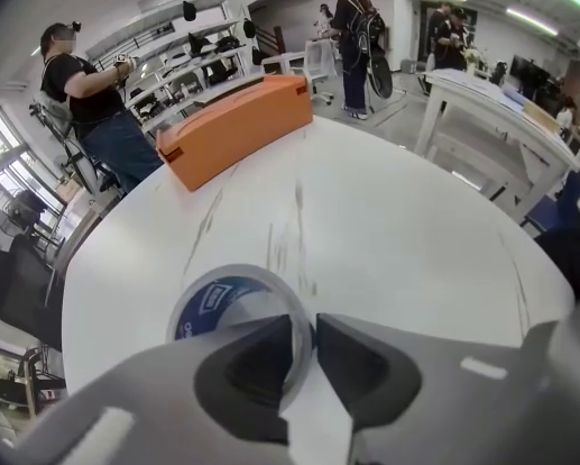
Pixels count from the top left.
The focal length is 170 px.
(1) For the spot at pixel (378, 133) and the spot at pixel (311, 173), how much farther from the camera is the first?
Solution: 133.6 cm
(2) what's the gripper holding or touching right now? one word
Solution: Tape
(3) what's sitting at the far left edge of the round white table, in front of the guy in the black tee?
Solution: It's a long orange box or case.
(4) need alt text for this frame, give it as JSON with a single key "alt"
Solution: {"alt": "Wide-angle wrist view of a gripper over a scuffed white table in a busy workspace with people in the background"}
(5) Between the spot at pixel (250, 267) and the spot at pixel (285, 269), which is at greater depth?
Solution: the spot at pixel (285, 269)
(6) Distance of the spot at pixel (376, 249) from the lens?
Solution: 13.6 cm
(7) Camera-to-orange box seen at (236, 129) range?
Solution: 21.6 cm
